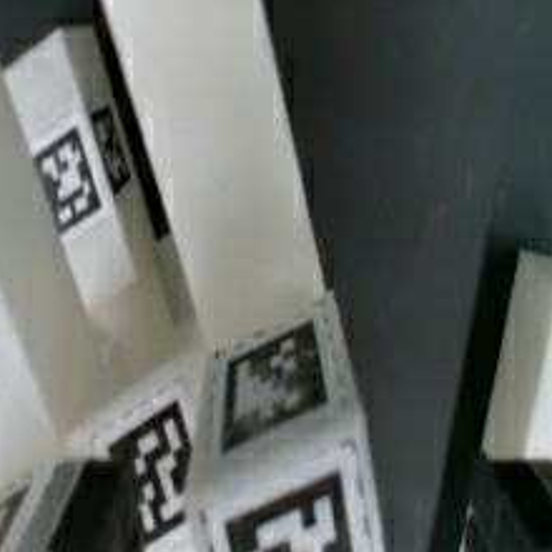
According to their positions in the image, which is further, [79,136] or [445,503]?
[445,503]

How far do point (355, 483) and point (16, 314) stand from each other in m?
0.08

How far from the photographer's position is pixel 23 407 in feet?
0.32

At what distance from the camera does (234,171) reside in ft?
0.29

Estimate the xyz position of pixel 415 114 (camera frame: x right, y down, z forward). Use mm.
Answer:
(66, -43, 188)

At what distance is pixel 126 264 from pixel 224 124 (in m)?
0.10

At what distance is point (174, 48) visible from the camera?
0.275ft

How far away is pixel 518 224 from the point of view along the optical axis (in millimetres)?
201

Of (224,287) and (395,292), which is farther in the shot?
(395,292)

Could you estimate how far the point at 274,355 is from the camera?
84 millimetres

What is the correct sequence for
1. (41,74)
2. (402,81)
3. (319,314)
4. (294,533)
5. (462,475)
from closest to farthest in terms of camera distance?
(294,533)
(319,314)
(41,74)
(402,81)
(462,475)

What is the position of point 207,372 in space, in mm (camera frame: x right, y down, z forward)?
(-15, 12, 88)

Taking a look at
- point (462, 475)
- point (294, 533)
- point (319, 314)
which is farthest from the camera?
point (462, 475)

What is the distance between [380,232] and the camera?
0.650 feet

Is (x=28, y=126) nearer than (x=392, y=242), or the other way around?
(x=28, y=126)

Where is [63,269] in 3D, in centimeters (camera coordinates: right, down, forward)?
(-6.0, -0.1, 11.3)

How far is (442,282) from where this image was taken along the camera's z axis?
0.672ft

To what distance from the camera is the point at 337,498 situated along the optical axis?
6.6 centimetres

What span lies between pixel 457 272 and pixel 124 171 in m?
0.17

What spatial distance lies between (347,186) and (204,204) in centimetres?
11.6

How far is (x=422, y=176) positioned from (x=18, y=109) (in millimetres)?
176

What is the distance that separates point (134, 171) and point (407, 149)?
0.13 meters

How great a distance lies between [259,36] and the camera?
8.4cm
